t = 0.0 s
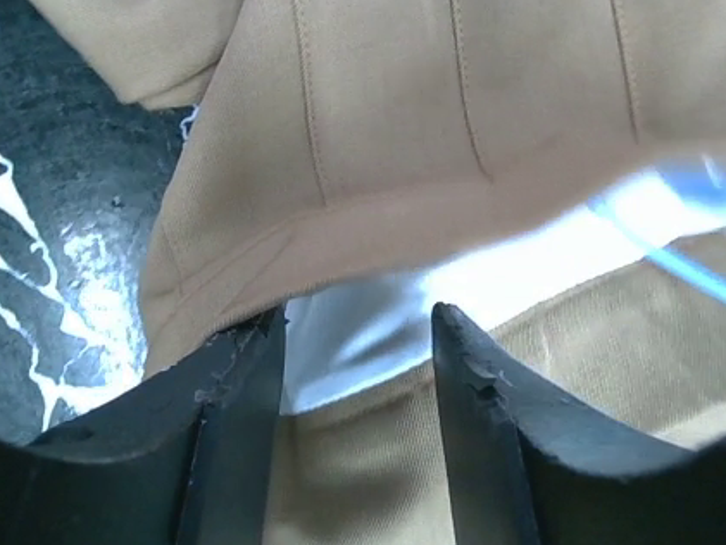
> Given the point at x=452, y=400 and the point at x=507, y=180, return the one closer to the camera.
The closer one is the point at x=452, y=400.
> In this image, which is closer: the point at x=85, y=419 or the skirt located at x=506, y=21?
The point at x=85, y=419 is nearer.
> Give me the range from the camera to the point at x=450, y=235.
0.146 m from the camera.
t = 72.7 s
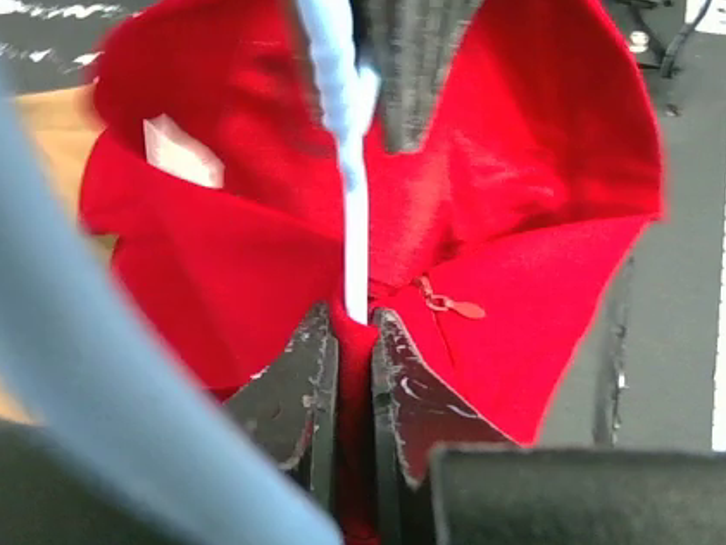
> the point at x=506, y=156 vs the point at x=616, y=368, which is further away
Farther: the point at x=616, y=368
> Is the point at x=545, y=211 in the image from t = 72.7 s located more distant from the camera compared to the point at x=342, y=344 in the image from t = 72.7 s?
Yes.
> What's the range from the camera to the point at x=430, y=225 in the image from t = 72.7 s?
The point at x=430, y=225 in the image from t = 72.7 s sits about 0.203 m away.
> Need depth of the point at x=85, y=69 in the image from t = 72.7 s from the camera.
Looks like 0.458 m.
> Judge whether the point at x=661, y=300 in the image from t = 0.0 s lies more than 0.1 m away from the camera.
Yes.
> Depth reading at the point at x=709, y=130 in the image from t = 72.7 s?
The point at x=709, y=130 in the image from t = 72.7 s sits about 0.443 m away.
